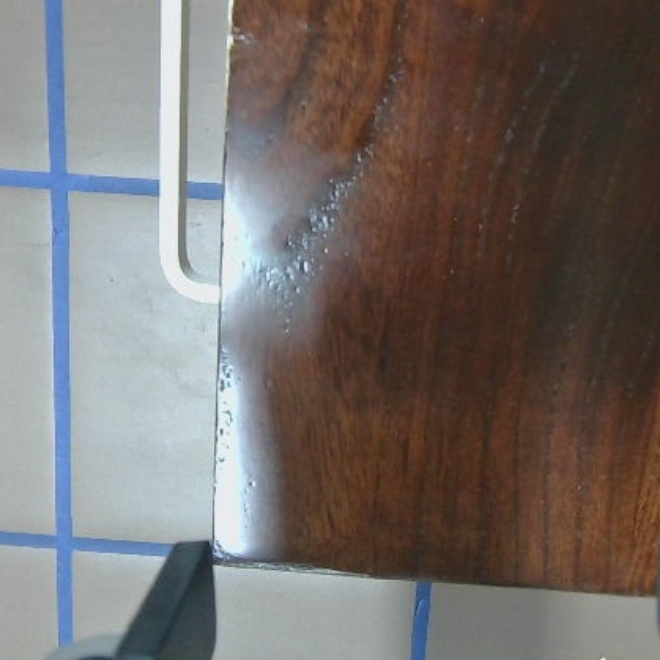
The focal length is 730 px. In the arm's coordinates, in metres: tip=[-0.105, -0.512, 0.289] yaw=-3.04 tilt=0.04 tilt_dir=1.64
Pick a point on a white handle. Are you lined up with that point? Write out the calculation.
White handle: at (178, 273)
Where the gripper would land: (413, 423)
Error right in the image ≈ -0.089 m
Error up in the image ≈ 0.047 m
Image right, in the arm's axes = (cos(yaw), sin(yaw)) = (cos(-3.04), sin(-3.04)) = (-0.995, -0.101)
Image up, in the arm's axes = (-sin(yaw), cos(yaw)) = (0.101, -0.995)
Move = error right × image right + error up × image up = -0.089 × (-0.995, -0.101) + 0.047 × (0.101, -0.995) = (0.093, -0.038) m
Goal = tip + move = (-0.105, -0.512) + (0.093, -0.038) = (-0.012, -0.550) m
Distance to move = √(0.093² + (-0.038)²) = 0.100 m
Lined up (within 0.02 m)? 0.100 ≥ 0.02, so no
